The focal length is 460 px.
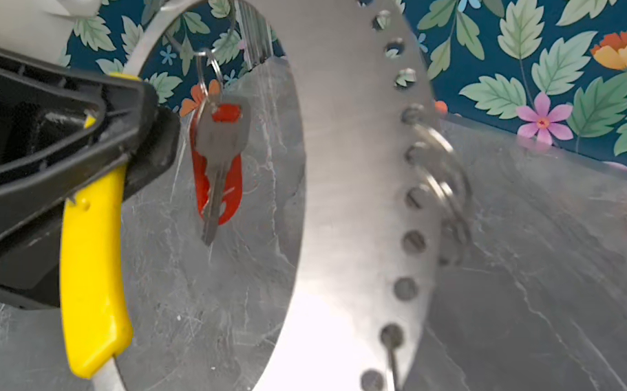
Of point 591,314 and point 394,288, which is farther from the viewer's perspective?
point 591,314

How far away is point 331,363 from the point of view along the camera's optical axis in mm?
79

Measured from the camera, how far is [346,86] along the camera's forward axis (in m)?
0.101

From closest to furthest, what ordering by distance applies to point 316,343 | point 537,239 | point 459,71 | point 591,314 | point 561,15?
point 316,343, point 591,314, point 537,239, point 561,15, point 459,71

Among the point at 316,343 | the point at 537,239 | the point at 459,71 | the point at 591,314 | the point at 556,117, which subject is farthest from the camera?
the point at 459,71

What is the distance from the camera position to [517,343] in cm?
39.6

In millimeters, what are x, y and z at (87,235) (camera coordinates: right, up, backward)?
(-58, -10, -111)

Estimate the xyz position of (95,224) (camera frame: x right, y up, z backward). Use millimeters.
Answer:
(-56, -7, -112)

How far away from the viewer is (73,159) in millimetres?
113

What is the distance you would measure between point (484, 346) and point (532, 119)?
0.300 meters

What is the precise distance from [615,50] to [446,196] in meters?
0.514

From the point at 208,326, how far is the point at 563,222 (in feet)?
1.132

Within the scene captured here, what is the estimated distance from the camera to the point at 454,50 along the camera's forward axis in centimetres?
62.4

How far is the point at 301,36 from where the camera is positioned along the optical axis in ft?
0.366

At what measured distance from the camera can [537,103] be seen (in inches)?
23.13

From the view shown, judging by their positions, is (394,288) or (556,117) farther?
(556,117)

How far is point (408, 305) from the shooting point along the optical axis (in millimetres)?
79

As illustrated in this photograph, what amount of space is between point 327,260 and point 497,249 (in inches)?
16.37

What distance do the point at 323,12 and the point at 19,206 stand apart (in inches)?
3.56

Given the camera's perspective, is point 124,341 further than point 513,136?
No

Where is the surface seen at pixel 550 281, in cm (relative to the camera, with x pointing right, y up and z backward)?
(19.7, -7.3, -43.7)

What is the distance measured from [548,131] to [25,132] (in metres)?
0.571

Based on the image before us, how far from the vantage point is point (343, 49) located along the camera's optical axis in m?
0.105
